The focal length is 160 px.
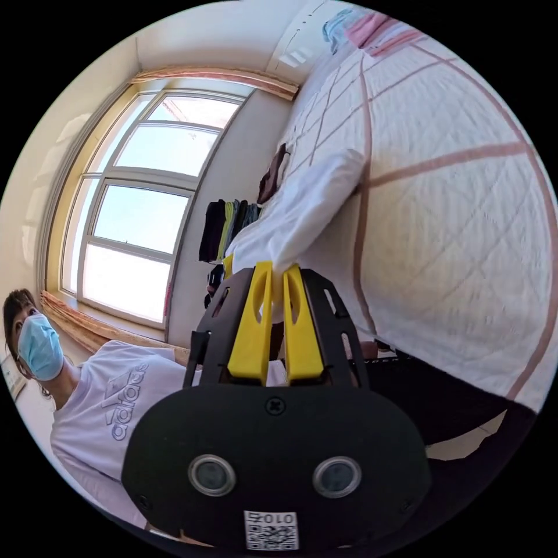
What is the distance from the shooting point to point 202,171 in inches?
42.90

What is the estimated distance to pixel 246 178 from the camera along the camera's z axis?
116.7cm

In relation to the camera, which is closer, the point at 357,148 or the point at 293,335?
the point at 293,335

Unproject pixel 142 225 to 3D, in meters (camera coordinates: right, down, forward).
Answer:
(-1.264, -0.544, 1.129)

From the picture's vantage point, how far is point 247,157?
44.75 inches

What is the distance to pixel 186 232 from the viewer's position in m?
1.143

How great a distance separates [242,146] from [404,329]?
1654mm

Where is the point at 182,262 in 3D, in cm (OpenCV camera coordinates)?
(-77.3, -17.6, 117.2)

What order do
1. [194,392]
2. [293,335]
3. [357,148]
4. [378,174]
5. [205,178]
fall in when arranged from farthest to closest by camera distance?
[205,178]
[357,148]
[378,174]
[293,335]
[194,392]

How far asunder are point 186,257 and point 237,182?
737mm

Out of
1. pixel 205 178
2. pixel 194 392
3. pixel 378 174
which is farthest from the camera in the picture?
pixel 205 178

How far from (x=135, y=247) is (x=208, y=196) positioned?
0.837 m

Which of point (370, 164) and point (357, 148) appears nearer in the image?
point (370, 164)

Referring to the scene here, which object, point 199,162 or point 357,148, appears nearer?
point 357,148

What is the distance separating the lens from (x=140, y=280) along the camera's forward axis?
1205 millimetres

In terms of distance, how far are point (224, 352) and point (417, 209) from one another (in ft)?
0.508

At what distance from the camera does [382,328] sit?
0.503ft

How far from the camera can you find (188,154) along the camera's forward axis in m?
1.132

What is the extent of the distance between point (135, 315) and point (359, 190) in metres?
1.847

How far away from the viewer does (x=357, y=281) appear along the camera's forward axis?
0.161 m

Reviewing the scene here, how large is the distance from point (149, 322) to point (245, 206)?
53.88 inches

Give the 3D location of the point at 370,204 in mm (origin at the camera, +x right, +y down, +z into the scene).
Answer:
(90, -78, 134)

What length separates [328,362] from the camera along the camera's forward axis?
0.203ft
